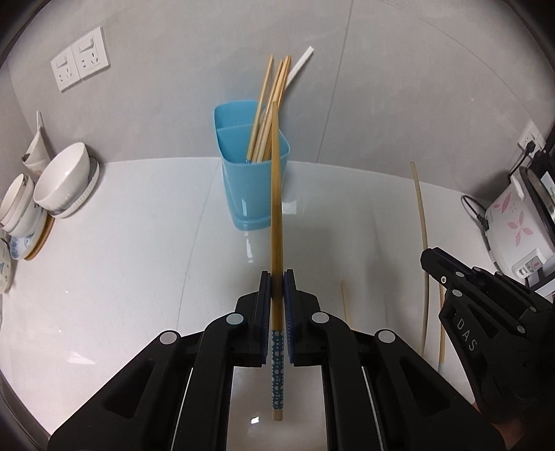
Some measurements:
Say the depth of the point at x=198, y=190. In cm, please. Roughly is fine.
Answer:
36 cm.
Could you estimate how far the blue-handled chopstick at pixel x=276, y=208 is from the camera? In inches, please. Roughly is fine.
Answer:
Roughly 5 in.
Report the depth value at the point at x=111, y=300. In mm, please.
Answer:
I'd estimate 244 mm.
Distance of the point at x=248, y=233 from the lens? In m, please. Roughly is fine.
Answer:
That's 0.32 m.
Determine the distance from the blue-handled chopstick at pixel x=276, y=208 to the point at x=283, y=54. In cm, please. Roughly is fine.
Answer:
Straight line: 25 cm.
